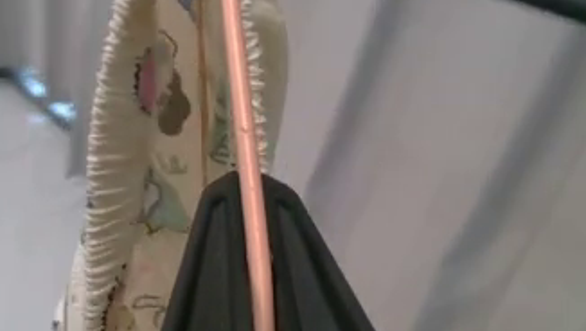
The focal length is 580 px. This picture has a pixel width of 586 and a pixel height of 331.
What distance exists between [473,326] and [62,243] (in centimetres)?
120.5

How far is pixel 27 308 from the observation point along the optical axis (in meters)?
1.469

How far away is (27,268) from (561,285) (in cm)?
135.8

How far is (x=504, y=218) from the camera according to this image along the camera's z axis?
1.284 metres

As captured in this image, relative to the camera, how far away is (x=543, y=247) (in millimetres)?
1247

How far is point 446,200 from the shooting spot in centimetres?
136.3

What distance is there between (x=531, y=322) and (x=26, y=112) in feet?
6.981

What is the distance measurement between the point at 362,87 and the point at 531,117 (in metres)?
0.379

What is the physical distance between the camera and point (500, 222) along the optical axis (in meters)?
1.287

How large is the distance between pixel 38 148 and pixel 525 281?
5.892 ft

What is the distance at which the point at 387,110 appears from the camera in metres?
1.419

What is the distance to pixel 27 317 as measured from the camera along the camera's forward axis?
1443mm

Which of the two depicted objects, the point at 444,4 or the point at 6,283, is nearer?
the point at 444,4

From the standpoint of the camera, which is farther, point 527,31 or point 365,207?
point 365,207

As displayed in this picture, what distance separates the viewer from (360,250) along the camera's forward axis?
154.1cm

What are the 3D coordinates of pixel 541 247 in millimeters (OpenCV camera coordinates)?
(494, 167, 1250)

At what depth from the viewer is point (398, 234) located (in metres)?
1.460

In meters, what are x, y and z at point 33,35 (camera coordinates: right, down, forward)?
(-1.133, -0.575, 2.444)

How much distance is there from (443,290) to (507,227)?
0.215m

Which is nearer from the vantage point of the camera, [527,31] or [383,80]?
[527,31]

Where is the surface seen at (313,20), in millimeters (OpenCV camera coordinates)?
(45, -352, 1478)
